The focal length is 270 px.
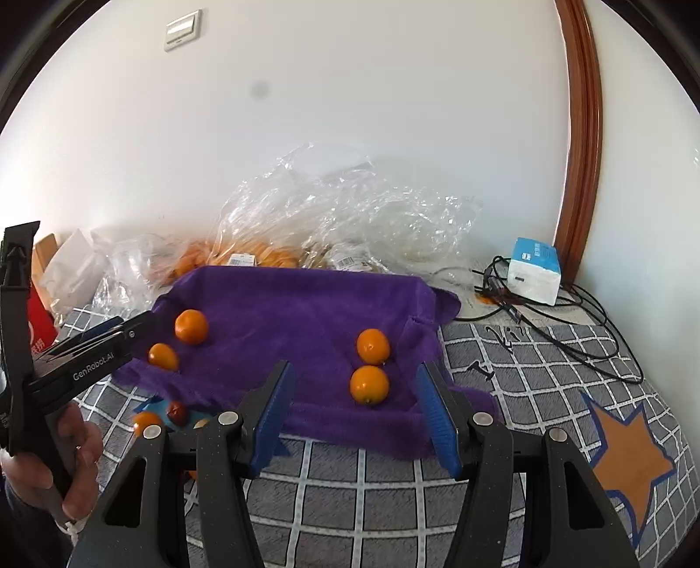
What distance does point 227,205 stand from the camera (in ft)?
1.347

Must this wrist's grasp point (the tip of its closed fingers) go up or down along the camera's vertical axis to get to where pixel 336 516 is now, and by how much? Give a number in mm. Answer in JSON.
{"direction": "down", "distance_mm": 113}

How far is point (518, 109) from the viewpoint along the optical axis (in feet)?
1.111

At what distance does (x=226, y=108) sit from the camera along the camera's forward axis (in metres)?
0.356

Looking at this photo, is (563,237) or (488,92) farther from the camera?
(563,237)

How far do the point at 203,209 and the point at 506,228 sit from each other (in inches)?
23.81

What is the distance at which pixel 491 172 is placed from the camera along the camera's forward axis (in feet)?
1.352

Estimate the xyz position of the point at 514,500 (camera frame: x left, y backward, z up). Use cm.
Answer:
(-11.8, -13.0, -14.9)

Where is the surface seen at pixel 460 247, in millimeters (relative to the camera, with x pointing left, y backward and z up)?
(-169, -404, 82)

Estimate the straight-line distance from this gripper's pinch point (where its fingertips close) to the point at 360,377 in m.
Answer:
0.091

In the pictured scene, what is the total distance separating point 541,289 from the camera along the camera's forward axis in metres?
0.340

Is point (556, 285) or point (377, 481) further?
point (556, 285)

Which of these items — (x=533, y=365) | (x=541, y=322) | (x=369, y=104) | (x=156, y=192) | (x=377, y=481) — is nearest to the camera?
(x=377, y=481)

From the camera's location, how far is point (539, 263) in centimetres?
33.6

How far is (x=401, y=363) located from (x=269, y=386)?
0.599 feet

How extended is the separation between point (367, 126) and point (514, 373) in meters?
0.420

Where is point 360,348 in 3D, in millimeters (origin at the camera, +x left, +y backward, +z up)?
(-5, -256, -48)

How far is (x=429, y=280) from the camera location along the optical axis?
37.8 centimetres

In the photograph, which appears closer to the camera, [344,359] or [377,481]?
[377,481]

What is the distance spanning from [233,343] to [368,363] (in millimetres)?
153

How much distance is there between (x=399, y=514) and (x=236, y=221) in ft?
1.520

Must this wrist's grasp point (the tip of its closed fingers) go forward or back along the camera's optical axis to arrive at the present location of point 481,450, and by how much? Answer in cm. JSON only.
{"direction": "back", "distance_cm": 6.7}

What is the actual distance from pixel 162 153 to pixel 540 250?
749 millimetres

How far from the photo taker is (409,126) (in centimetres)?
38.1

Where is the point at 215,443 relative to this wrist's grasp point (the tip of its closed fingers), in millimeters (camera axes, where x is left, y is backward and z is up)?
(41, 69, -5)

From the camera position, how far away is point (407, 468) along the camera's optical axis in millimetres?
171

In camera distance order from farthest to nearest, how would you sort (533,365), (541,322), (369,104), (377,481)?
(369,104)
(541,322)
(533,365)
(377,481)
